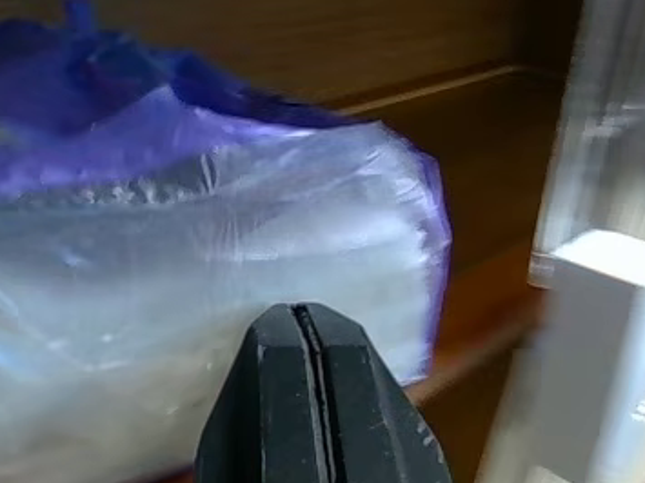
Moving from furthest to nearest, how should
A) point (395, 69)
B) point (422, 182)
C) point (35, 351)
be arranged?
1. point (395, 69)
2. point (422, 182)
3. point (35, 351)

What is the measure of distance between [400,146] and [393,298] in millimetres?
29

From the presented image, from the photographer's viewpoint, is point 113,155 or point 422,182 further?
point 422,182

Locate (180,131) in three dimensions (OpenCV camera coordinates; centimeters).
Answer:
(-2.2, -1.7, 10.9)

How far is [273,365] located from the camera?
86 mm

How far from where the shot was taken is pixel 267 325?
3.92 inches

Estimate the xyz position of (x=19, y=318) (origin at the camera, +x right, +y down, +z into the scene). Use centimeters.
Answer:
(-4.2, 1.1, 9.4)

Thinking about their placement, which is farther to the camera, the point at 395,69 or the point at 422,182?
the point at 395,69

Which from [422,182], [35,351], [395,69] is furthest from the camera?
[395,69]

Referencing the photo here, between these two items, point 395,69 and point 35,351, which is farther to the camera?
point 395,69

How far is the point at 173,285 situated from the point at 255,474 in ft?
0.137

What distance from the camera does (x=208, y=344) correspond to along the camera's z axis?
0.361 feet

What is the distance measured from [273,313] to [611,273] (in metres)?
0.093

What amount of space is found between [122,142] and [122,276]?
0.066 ft

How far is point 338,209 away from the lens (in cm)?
12.4

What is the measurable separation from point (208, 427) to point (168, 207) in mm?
34

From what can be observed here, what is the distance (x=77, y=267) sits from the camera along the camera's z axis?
0.099 metres

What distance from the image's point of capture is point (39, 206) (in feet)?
0.316

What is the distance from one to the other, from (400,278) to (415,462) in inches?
2.57

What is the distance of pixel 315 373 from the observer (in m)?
0.086

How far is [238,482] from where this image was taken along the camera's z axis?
0.072 metres

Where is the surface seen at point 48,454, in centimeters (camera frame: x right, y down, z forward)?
(-4.2, 3.3, 10.4)

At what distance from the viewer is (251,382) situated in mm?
85
